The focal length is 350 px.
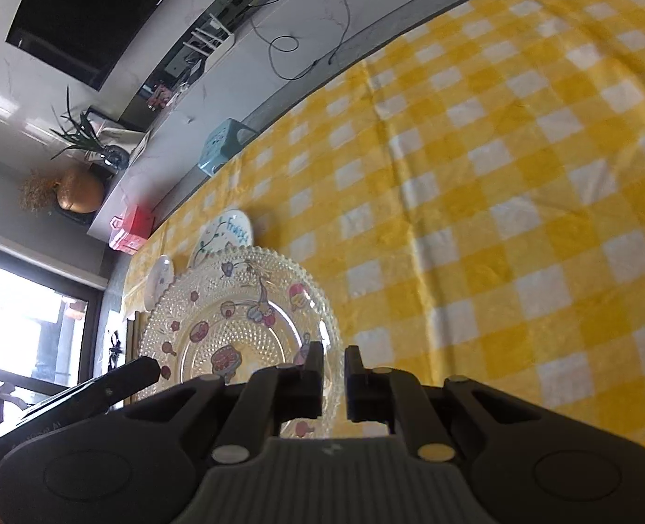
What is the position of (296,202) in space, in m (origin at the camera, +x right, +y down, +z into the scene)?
(-0.028, -0.063, 0.368)

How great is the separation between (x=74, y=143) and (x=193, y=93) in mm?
862

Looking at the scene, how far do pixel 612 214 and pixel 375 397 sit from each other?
19.4cm

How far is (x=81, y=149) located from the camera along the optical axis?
1.59 meters

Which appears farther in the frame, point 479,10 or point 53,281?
point 53,281

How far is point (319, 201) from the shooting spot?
13.53 inches

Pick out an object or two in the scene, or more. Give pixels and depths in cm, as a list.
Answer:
- white plate (228,233): 42.7 cm

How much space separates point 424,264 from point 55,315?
2.84 meters

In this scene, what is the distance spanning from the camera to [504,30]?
26.0 cm

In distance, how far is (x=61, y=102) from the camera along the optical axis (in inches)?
55.28

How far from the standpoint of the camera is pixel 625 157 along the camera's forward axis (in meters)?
0.16

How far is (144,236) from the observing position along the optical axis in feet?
6.13

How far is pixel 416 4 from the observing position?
1.04m

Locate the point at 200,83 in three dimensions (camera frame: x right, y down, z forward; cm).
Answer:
(-54.3, -78.7, 133.9)

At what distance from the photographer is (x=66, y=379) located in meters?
1.98

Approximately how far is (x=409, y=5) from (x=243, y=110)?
87.1 cm

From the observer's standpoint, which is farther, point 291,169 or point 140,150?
point 140,150

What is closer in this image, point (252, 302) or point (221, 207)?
point (252, 302)
